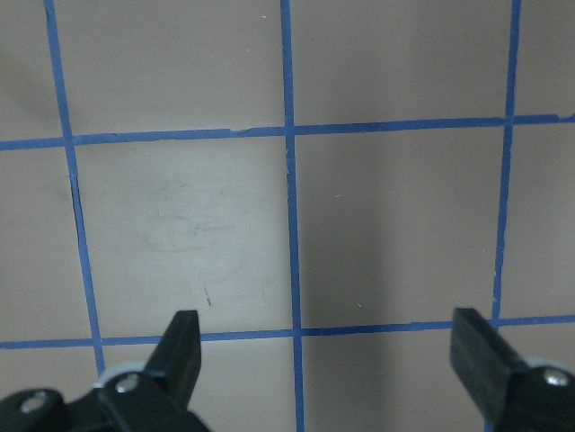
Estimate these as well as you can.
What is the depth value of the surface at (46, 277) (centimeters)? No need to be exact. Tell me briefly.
The surface at (46, 277) appears at a camera distance of 48 cm.
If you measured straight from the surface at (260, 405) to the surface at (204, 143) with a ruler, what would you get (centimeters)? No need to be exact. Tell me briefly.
The distance from the surface at (260, 405) to the surface at (204, 143) is 33 cm.
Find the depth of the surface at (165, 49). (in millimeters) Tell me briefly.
Measured from the camera, the surface at (165, 49) is 434 mm away.
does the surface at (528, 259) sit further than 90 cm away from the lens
no
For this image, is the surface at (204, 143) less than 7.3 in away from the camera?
no
